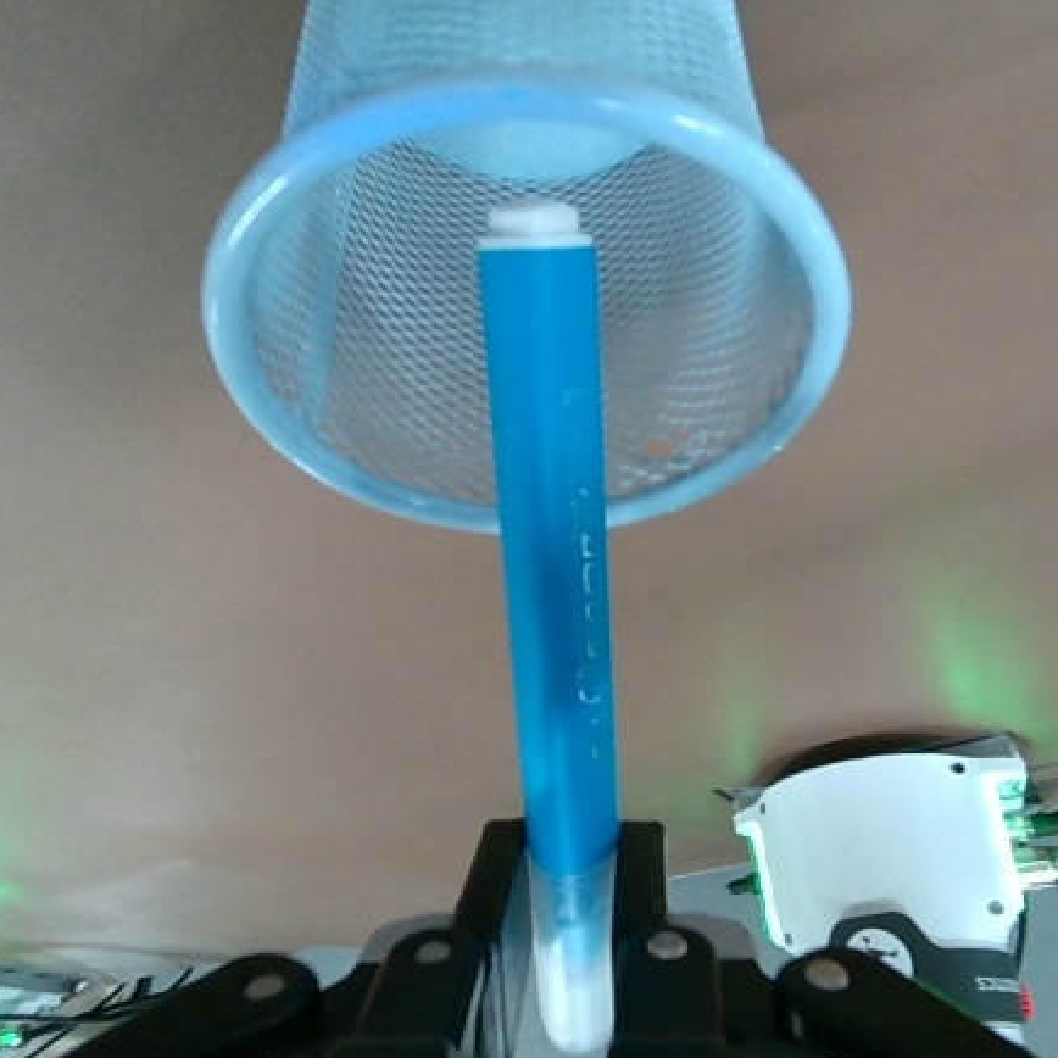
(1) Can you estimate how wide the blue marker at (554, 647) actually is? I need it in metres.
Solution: About 0.015 m
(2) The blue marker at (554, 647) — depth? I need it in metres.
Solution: About 0.136 m
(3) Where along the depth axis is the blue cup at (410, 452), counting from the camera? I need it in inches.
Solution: About 6.6 in
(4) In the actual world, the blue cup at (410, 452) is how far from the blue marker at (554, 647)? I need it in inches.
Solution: About 2.0 in
